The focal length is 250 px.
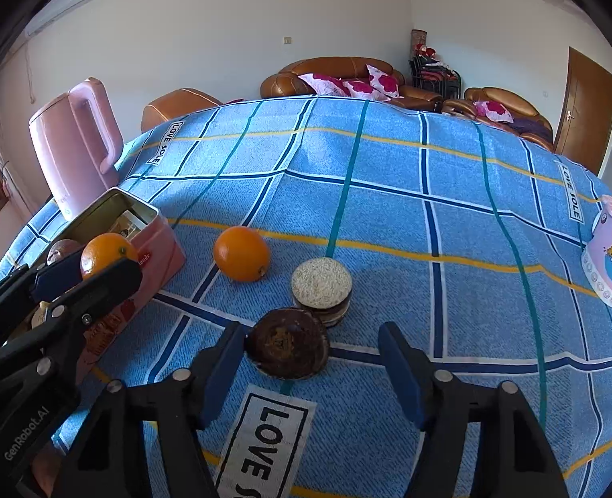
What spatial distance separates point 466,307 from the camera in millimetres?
129

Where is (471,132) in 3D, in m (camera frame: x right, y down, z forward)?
(0.207, -0.151, 0.235)

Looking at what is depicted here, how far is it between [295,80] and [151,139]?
2.085 m

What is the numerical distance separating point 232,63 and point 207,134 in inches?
87.38

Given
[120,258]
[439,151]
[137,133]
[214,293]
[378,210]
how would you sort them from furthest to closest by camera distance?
[137,133], [439,151], [378,210], [214,293], [120,258]

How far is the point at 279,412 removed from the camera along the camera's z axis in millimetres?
102

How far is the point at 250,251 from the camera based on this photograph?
15.0 cm

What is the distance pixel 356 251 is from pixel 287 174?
11.5 centimetres

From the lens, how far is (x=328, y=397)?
0.348 ft

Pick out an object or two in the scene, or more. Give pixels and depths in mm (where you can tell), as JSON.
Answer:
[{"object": "dark brown fruit", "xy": [289, 343], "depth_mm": 107}, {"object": "pink cartoon cup", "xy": [608, 261]}, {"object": "blue checked cloth", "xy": [387, 208], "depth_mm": 203}]

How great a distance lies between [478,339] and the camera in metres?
0.112

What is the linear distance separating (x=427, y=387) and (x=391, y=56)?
4075mm

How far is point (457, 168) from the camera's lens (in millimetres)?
227

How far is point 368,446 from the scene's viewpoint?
0.086m

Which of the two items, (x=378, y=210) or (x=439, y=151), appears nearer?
(x=378, y=210)

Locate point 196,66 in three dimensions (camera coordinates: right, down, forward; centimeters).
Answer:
(-98.3, -164.4, 158.8)

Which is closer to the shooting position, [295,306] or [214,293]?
[295,306]

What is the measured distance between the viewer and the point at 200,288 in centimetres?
16.2
